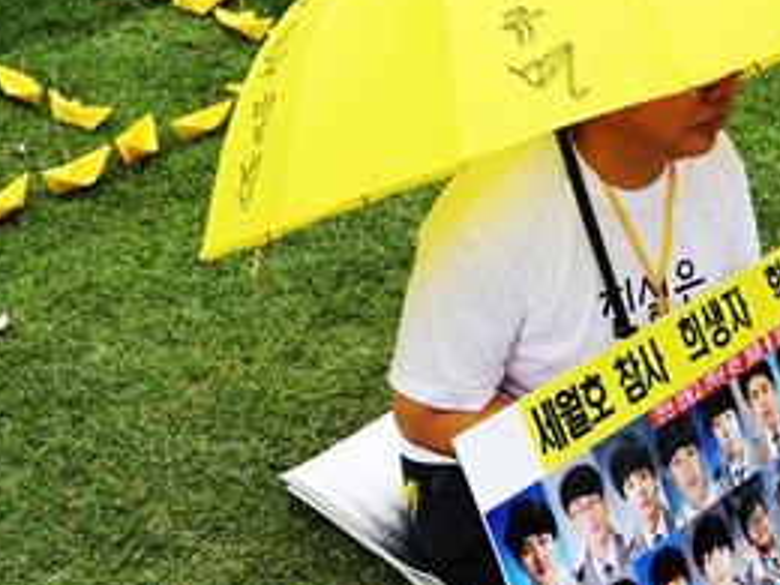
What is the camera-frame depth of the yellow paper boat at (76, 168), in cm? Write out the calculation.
Edge pixels: (42, 181), (111, 152)
True size across the line of sight ≈ 24.2 cm
Apparent size = sqrt((111 - 42)^2 + (181 - 152)^2) = 75 px
Focal length ≈ 1260 px
Depth = focal length * true size / apparent size = 1260 * 24.2 / 75 = 406.6 cm
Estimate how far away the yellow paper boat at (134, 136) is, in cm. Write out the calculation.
Edge pixels: (115, 148), (157, 127)
True size across the line of sight ≈ 15.6 cm
Apparent size = sqrt((157 - 115)^2 + (148 - 127)^2) = 47 px
Depth = focal length * true size / apparent size = 1260 * 15.6 / 47 = 418.2 cm
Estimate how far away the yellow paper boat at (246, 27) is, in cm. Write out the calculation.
Edge pixels: (214, 8), (267, 32)
True size across the line of sight ≈ 23.1 cm
Apparent size = sqrt((267 - 214)^2 + (32 - 8)^2) = 58 px
Depth = focal length * true size / apparent size = 1260 * 23.1 / 58 = 501.8 cm
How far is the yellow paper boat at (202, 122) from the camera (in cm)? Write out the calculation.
Edge pixels: (171, 128), (234, 104)
True size across the line of sight ≈ 23.5 cm
Apparent size = sqrt((234 - 171)^2 + (128 - 104)^2) = 67 px
Depth = focal length * true size / apparent size = 1260 * 23.5 / 67 = 441.9 cm
